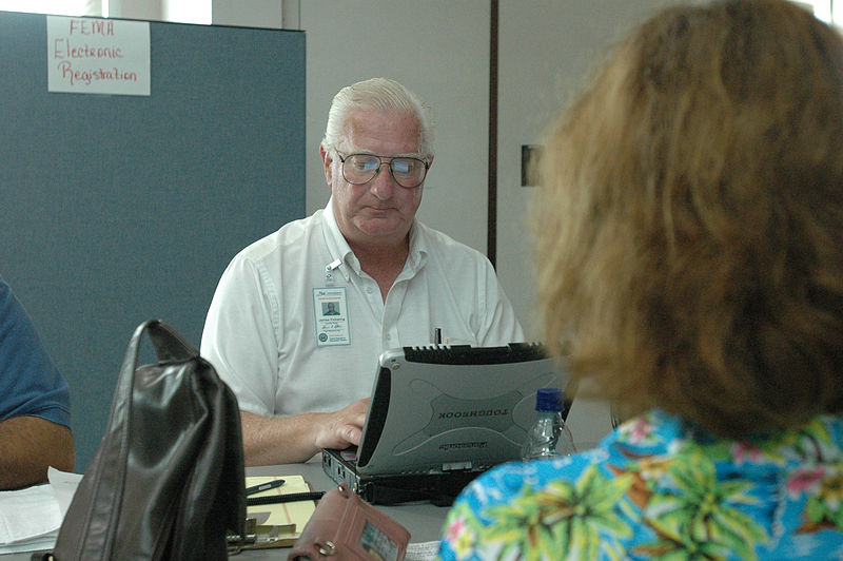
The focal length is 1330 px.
**Question:** How long is the eyeglasses, measured along its longest visible side? Reply in plain English.
**Answer:** Best guess, 13 centimeters.

**Question:** Looking at the picture, what's the actual width of the identification badge? Reply in plain English.
**Answer:** That'd be about 5 centimeters.

**Question:** Which one's longer overall, the laptop computer or the identification badge? Reply in plain English.
**Answer:** I think the laptop computer.

**Question:** Where along the depth axis is the water bottle, counting from the camera? Reply in plain English.
**Answer:** Looks like 168 centimeters.

